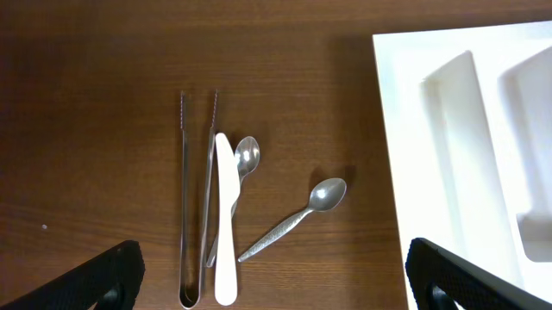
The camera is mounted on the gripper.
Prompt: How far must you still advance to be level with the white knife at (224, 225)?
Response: 160 mm from the fingertips.

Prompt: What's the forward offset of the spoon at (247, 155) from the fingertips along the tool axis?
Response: Looks like 192 mm.

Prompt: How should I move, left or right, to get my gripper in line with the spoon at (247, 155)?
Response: Left!

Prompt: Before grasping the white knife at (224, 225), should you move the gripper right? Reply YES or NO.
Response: NO.

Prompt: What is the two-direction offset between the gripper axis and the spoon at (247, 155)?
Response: It's 30 mm left and 56 mm down in the gripper's frame.

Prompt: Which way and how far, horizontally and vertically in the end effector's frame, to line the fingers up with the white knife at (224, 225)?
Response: You'd move 54 mm left and 121 mm down.

